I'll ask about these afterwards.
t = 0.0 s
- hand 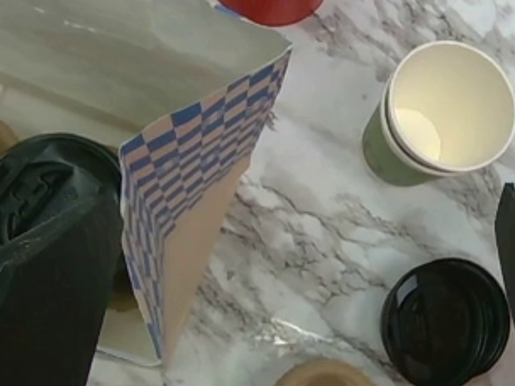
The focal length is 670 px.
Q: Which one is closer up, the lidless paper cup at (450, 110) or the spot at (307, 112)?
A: the lidless paper cup at (450, 110)
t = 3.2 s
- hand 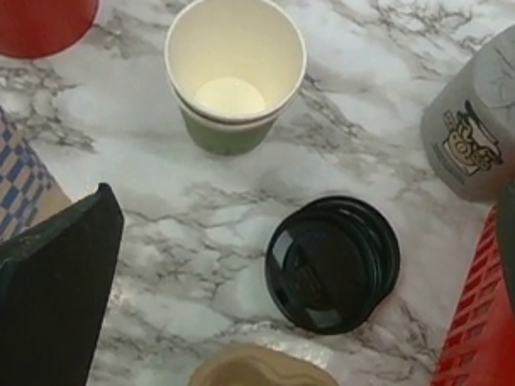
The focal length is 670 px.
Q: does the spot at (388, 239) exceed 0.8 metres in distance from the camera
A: no
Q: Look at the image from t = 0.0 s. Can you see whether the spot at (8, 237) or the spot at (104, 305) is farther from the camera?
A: the spot at (8, 237)
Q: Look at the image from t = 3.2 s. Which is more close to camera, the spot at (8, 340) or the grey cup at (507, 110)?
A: the spot at (8, 340)
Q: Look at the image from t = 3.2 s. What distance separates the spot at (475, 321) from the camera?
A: approximately 0.434 metres
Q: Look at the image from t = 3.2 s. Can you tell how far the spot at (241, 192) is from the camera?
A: approximately 0.523 metres
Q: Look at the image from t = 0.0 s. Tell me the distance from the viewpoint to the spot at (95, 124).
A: approximately 0.517 metres
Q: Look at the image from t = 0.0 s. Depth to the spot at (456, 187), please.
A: approximately 0.540 metres
